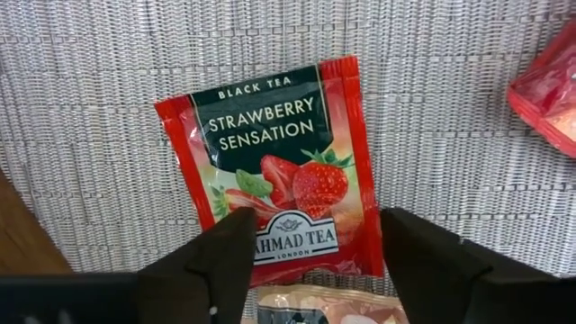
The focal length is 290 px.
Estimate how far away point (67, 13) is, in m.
0.091
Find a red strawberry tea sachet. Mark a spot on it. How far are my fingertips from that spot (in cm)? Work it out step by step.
Where the fingertips would meet: pixel (317, 213), depth: about 10.9 cm
Red strawberry tea sachet: pixel (266, 133), depth: about 9.6 cm
Ahead = object depth - fingertip depth = 9.6 - 10.9 = -1.3 cm
Right of the fingertips: about -1.8 cm
Down from the fingertips: about -2.8 cm
Distance = sqrt(ahead^2 + right^2 + down^2) = sqrt((-1.3)^2 + (-1.8)^2 + (-2.8)^2) = 3.6 cm
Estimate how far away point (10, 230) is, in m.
0.108
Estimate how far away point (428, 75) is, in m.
0.091
